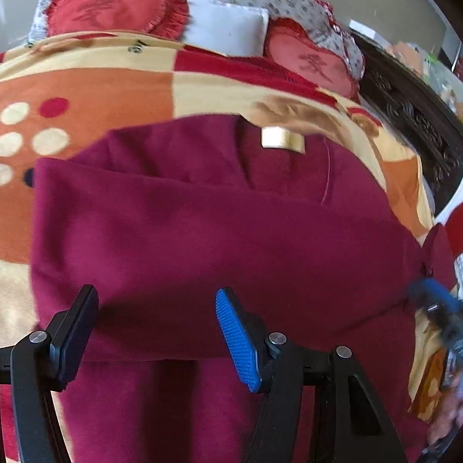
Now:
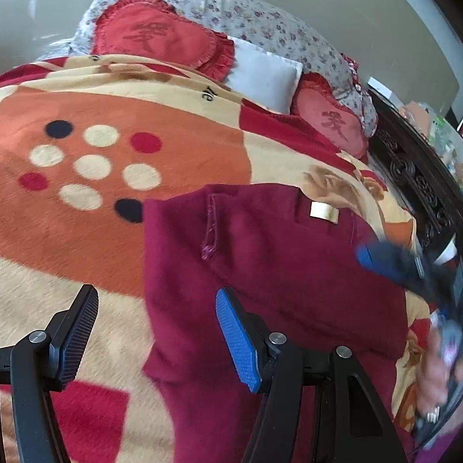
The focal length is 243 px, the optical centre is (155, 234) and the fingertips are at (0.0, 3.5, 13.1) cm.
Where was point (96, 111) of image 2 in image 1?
[14, 92]
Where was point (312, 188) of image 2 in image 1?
[264, 116]
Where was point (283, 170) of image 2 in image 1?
[223, 102]
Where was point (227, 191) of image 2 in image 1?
[136, 133]
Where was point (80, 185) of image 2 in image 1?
out of view
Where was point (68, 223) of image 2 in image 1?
out of view
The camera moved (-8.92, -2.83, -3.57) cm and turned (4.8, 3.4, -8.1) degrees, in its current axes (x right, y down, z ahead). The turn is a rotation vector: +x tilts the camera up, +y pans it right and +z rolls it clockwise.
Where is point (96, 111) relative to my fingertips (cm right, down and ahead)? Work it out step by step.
In image 1: (14, 92)
Lens distortion: too large to triangulate
Depth by eye ≈ 26.7 cm
Right of the camera ≈ -7.4 cm
Down from the camera ≈ -15.2 cm
From the fingertips = (right, down, depth) - fingertips = (-7.4, -15.2, 26.7) - (0.0, 3.5, 13.1) = (-7.4, -18.7, 13.6) cm
Between the fingers? no
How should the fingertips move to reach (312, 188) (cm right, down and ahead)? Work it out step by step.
In image 1: (264, 116)
Lens distortion: too large to triangulate
Depth by eye ≈ 26.6 cm
Right of the camera ≈ 20.6 cm
Down from the camera ≈ -6.0 cm
From the fingertips = (right, down, depth) - fingertips = (20.6, -6.0, 26.6) - (0.0, 3.5, 13.1) = (20.6, -9.5, 13.5) cm
Between the fingers? no
